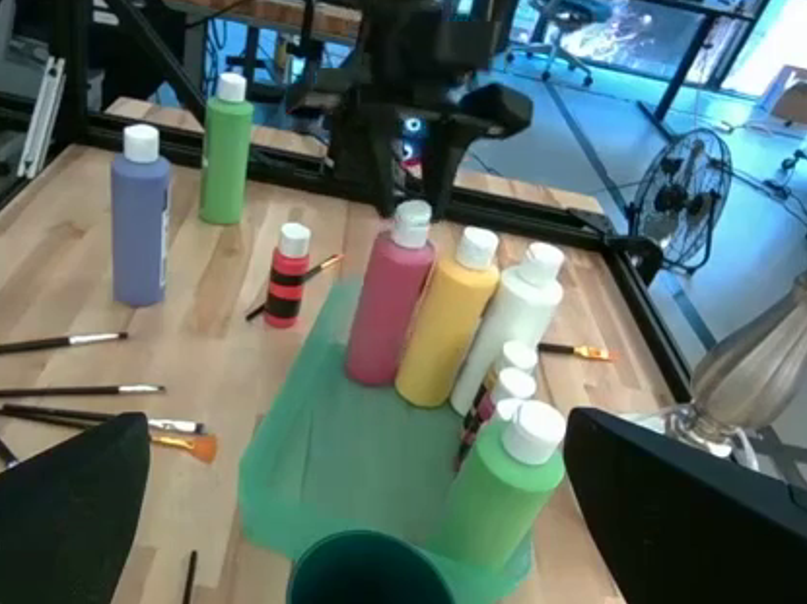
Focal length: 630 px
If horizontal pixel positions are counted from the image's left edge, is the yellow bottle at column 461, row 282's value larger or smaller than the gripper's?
larger
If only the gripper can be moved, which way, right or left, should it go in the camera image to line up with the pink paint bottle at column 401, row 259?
right
